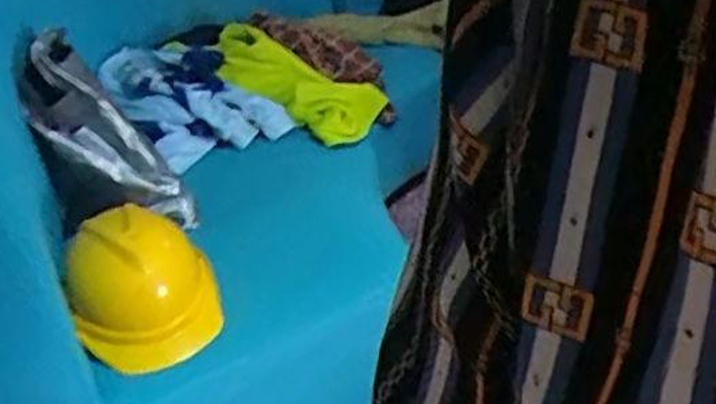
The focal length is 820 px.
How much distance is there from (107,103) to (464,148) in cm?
134.7

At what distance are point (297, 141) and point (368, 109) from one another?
0.201 meters

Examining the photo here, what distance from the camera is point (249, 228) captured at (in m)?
1.569

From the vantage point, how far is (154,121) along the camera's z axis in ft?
5.537

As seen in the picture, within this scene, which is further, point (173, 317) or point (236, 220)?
point (236, 220)

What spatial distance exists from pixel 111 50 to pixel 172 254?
1.675 feet

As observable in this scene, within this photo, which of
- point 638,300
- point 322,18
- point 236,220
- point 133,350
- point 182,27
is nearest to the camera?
point 638,300

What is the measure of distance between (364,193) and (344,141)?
4.92 inches

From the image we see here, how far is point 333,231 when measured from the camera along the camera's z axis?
5.545 feet

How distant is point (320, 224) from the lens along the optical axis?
5.541ft

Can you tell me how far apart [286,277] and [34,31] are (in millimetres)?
595

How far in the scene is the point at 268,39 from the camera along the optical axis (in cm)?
192.0

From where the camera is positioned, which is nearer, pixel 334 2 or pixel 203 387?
pixel 203 387

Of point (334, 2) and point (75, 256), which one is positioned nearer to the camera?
point (75, 256)

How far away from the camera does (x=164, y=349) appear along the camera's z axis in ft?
3.995

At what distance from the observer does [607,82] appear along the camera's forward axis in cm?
21.8

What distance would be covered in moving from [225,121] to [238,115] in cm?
3.3

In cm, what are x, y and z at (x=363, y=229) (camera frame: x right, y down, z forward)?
(1.1, 5.8, 173.5)

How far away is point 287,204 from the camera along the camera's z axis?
1681 millimetres

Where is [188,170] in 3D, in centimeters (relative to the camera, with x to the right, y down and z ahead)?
(-33.6, -6.3, 163.6)

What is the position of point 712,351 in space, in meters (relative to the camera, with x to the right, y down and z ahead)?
(0.085, 0.036, 0.198)

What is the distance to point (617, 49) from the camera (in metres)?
0.214

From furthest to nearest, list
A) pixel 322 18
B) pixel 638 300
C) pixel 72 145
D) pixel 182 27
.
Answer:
1. pixel 322 18
2. pixel 182 27
3. pixel 72 145
4. pixel 638 300
